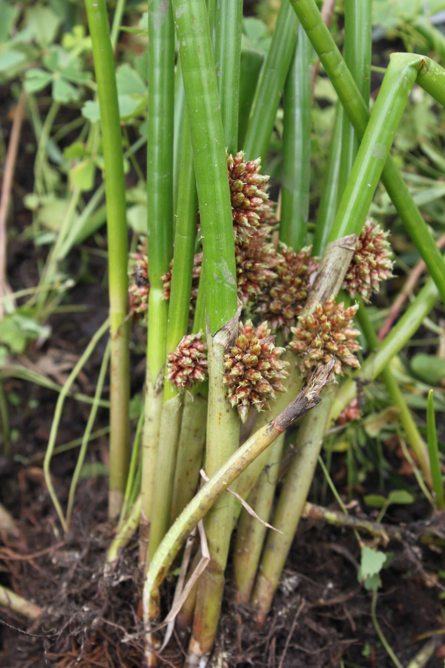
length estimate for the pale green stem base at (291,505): 54 millimetres
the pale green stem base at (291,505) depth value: 147 millimetres
